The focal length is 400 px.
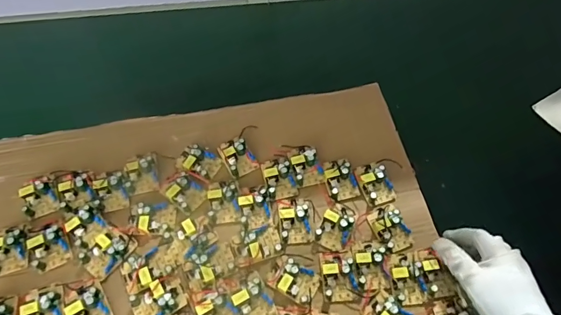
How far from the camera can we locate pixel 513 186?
2.187 ft

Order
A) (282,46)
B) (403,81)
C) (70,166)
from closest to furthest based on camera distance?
(70,166), (403,81), (282,46)

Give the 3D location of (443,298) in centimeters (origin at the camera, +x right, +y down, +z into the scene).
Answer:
(16.7, 14.4, 41.0)

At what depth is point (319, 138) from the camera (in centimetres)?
52.5

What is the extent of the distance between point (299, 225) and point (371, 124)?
0.172 meters

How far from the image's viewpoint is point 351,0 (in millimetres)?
796

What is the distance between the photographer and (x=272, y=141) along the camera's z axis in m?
0.516

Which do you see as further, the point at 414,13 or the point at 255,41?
the point at 255,41

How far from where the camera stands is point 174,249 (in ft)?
1.439

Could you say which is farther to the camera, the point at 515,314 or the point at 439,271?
the point at 439,271

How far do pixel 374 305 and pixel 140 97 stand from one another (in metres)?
1.227

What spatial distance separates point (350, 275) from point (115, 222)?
267mm

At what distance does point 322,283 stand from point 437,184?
1.473ft

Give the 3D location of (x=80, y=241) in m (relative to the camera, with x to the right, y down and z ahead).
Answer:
(-0.211, 0.089, 0.433)

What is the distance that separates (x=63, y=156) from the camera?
0.517m

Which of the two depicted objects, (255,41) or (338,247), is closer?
(338,247)

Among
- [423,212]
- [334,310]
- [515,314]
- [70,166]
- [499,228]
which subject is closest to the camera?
[515,314]

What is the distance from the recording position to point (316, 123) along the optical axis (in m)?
0.533

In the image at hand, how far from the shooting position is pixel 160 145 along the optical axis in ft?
1.676

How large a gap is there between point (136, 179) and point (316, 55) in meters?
0.521

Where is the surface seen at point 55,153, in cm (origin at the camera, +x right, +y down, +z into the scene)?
(-28.4, -0.6, 51.6)

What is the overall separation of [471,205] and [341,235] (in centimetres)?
39.9

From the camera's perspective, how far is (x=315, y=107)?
21.29 inches
